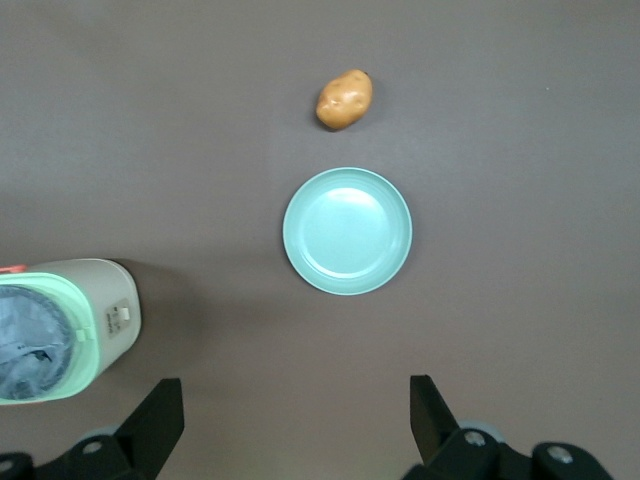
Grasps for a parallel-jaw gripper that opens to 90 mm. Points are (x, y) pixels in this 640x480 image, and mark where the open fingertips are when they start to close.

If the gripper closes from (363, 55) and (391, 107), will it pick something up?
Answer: No

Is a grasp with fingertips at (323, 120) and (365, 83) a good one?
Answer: No

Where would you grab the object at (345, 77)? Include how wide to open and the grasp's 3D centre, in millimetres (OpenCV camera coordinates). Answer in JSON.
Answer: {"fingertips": [[329, 77], [360, 127]], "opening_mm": 86, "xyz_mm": [31, -206, 574]}

